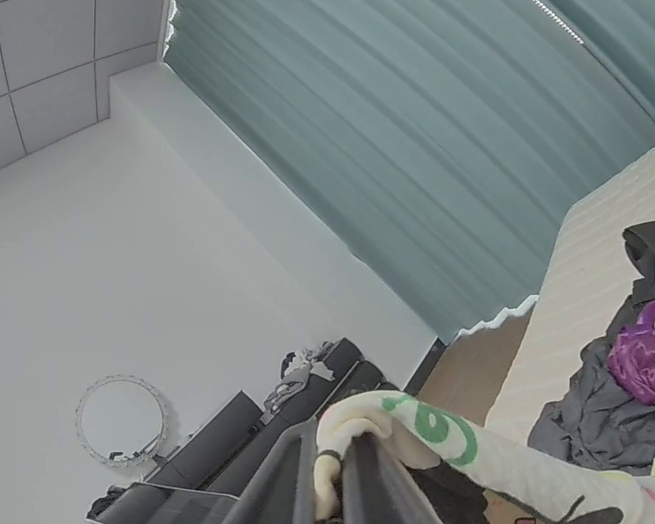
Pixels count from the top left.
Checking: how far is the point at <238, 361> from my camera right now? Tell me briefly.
Maybe 2.25 m.
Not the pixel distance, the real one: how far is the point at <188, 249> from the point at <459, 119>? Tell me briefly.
1.80 m
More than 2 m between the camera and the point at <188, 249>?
Yes
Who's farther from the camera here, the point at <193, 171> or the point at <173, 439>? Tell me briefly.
The point at <193, 171> lies farther out.
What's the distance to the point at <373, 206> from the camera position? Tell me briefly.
About 2.15 m from the camera.
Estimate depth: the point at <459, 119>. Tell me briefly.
Looks like 1.55 m.
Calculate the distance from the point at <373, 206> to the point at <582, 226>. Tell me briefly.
Around 1.24 m.
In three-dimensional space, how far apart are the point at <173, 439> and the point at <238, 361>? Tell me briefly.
Estimated: 0.59 m.
